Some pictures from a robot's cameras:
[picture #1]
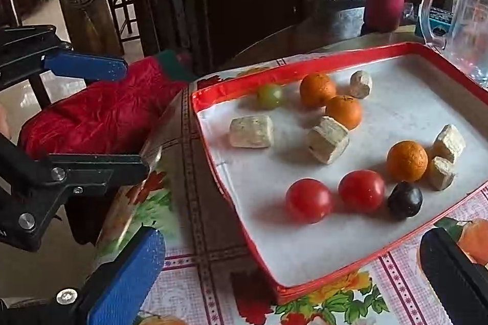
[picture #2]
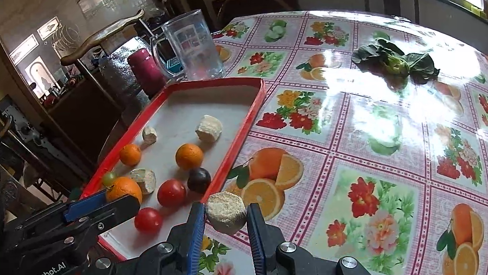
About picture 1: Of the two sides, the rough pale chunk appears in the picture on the right.
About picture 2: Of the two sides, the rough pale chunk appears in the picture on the left.
